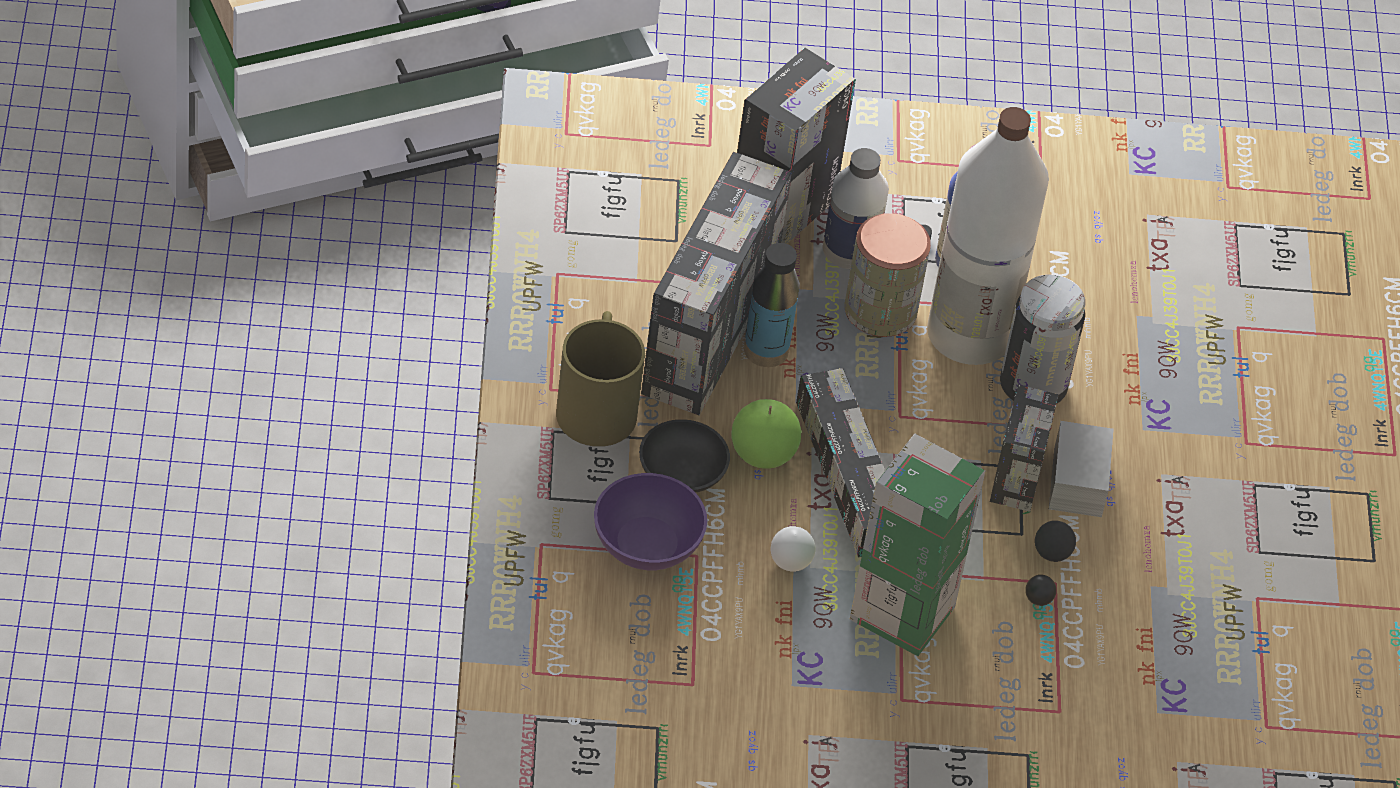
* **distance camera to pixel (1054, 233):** 4.54 metres
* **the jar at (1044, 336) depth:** 4.29 metres
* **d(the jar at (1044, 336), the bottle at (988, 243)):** 0.11 metres
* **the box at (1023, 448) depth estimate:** 4.23 metres
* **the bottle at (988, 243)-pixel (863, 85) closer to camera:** the bottle at (988, 243)
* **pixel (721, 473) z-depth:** 4.26 metres
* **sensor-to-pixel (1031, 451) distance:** 4.23 metres
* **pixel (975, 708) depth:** 4.14 metres
